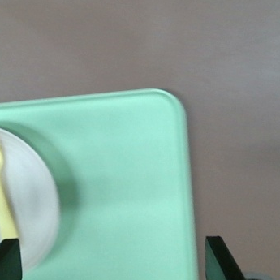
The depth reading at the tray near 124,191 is 38.5 cm.
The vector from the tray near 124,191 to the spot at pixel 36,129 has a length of 13.2 cm.
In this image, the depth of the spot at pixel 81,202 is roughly 39.2 cm.
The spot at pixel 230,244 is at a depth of 38.8 cm.
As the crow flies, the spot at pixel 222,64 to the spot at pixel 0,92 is 26.9 cm.
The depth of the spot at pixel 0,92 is 38.2 cm.
